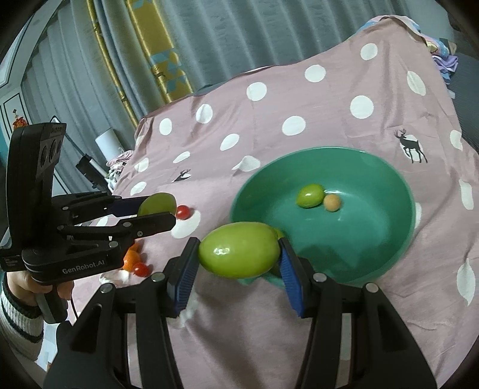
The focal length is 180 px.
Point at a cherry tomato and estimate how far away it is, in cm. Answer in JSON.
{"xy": [141, 269], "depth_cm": 25.9}
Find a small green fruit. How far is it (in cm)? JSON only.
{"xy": [310, 195], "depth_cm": 25.3}
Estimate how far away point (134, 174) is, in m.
0.670
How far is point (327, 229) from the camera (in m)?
0.228
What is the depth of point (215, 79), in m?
0.882
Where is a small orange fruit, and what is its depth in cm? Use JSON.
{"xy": [331, 203], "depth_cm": 23.4}
